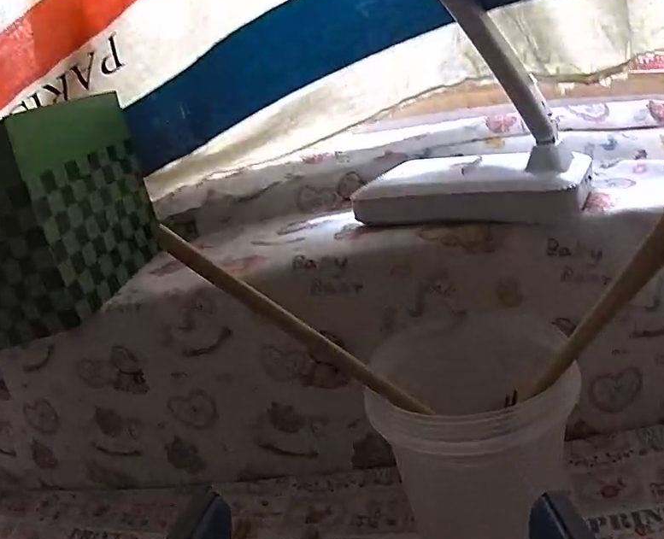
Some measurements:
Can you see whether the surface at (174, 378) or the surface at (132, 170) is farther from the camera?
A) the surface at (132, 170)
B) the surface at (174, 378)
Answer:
A
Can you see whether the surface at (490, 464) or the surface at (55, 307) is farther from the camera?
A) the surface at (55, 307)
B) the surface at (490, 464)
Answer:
A
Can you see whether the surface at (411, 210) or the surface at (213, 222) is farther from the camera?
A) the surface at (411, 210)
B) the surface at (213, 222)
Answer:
B
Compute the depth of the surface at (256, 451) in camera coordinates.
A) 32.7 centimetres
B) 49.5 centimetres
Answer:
A
